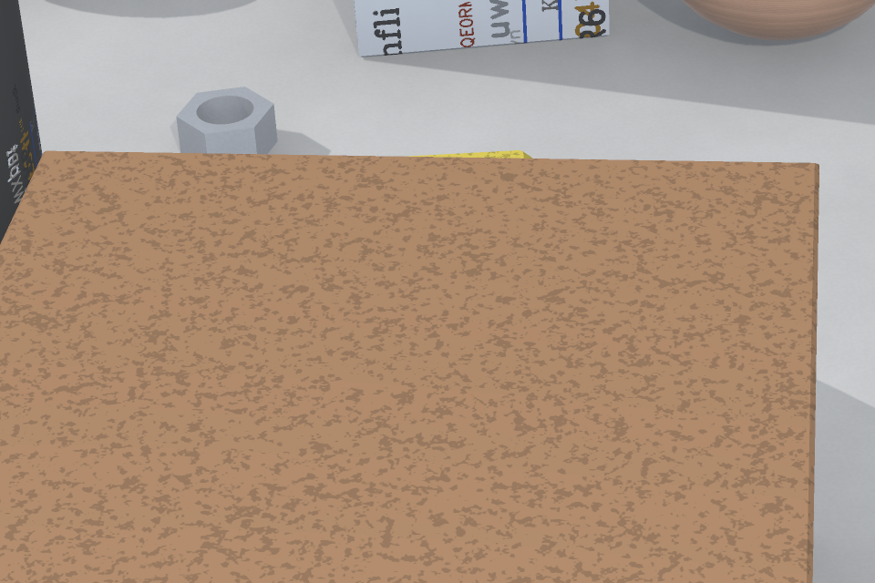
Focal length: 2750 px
Looking at the nut near (227, 123) and the spot at (50, 342), the one further back is the nut near (227, 123).
The spot at (5, 186) appears at a camera distance of 22 inches.
Between the nut near (227, 123) and the spot at (827, 271), the distance is 6 inches.
The range from the camera to the spot at (827, 271) is 22 inches.
Between the spot at (456, 450) and the spot at (562, 128), the object deeper in the scene is the spot at (562, 128).
Out of the spot at (20, 93) and the spot at (635, 400), the one further from the camera is the spot at (20, 93).
The estimated distance from the spot at (20, 93) to the spot at (456, 450) is 7 inches.
